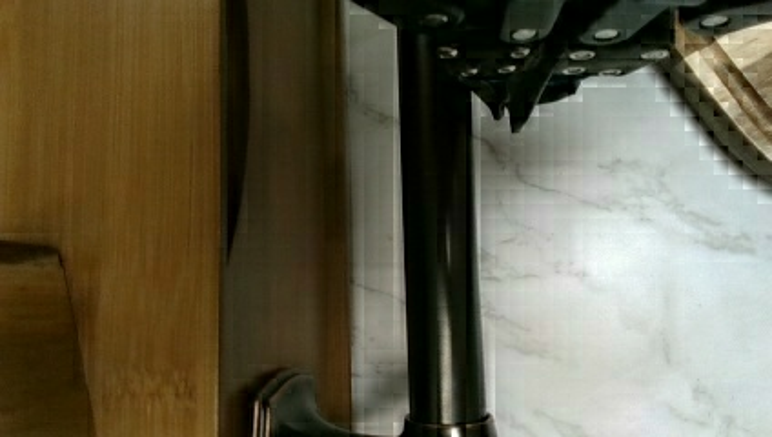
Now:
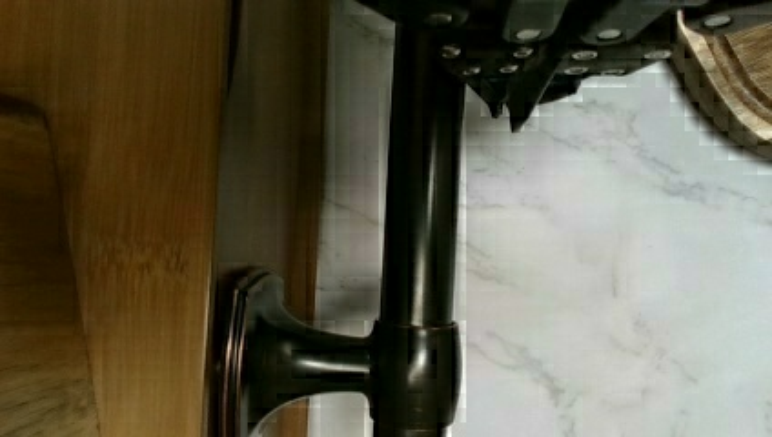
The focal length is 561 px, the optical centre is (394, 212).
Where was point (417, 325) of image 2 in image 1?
[447, 423]
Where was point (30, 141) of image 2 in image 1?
[44, 281]
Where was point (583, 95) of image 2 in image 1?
[607, 154]
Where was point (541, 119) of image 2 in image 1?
[568, 181]
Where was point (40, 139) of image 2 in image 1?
[55, 277]
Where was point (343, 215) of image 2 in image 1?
[373, 299]
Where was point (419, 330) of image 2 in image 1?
[449, 429]
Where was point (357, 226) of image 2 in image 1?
[388, 309]
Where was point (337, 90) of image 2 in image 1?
[358, 175]
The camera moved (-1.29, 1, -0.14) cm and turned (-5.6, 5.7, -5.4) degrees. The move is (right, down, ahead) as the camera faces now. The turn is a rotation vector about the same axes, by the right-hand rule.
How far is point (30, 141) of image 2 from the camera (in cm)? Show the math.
In image 1: (44, 281)
Lens distortion: small
Without the rotation = (44, 281) rotated by (5.6, -5.7, 5.4) degrees = (-40, 191)
Shift in x = -40 - 30 = -70 px
Pixels from centre = -40 - 394 = -434 px
Depth = (focal length * move right - pixels from centre * move ahead) / shift = (561 * (-1.29) - (-434) * (-0.14)) / (-70) = (-723.69 - 60.76) / (-70) = -784.45 / (-70) = 11.2 cm
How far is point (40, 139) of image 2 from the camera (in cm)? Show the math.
In image 1: (55, 277)
Lens distortion: small
Without the rotation = (55, 277) rotated by (5.6, -5.7, 5.4) degrees = (-27, 188)
Shift in x = -27 - 40 = -67 px
Pixels from centre = -27 - 394 = -421 px
Depth = (focal length * move right - pixels from centre * move ahead) / shift = (561 * (-1.29) - (-421) * (-0.14)) / (-67) = (-723.69 - 58.94) / (-67) = -782.63 / (-67) = 11.7 cm
